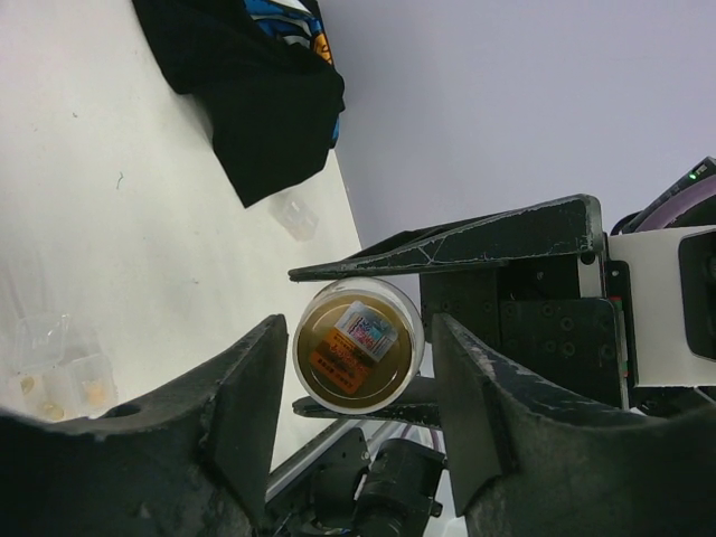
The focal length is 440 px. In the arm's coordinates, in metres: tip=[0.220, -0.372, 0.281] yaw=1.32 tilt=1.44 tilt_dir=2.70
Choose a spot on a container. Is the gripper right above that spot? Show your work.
Container: at (359, 341)
Where the gripper would land: (357, 323)
Offset right in the image ≈ -0.008 m
Offset up in the image ≈ -0.009 m
Image right, in the arm's axes = (cos(yaw), sin(yaw)) = (cos(1.32), sin(1.32)) = (0.248, 0.969)
Image up, in the arm's axes = (-sin(yaw), cos(yaw)) = (-0.969, 0.248)
Move = offset right × image right + offset up × image up = -0.008 × (0.248, 0.969) + (-0.009) × (-0.969, 0.248) = (0.007, -0.010) m
New position = tip + move = (0.220, -0.372) + (0.007, -0.010) = (0.227, -0.382) m
Distance to move = √(0.007² + (-0.010)²) = 0.012 m
Lined up (within 0.02 m)? 0.012 < 0.02, so yes
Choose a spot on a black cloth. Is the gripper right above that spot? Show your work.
Black cloth: at (270, 94)
Where the gripper would land: (357, 323)
Offset right in the image ≈ 0.108 m (as if seen from straight overhead; perspective puts the point's pixel left of the landing spot)
Offset up in the image ≈ 0.327 m
Image right, in the arm's axes = (cos(yaw), sin(yaw)) = (cos(1.32), sin(1.32)) = (0.248, 0.969)
Image up, in the arm's axes = (-sin(yaw), cos(yaw)) = (-0.969, 0.248)
Move = offset right × image right + offset up × image up = 0.108 × (0.248, 0.969) + 0.327 × (-0.969, 0.248) = (-0.290, 0.186) m
New position = tip + move = (0.220, -0.372) + (-0.290, 0.186) = (-0.070, -0.186) m
Distance to move = √((-0.290)² + 0.186²) = 0.345 m
Lined up (within 0.02 m)? 0.345 ≥ 0.02, so no
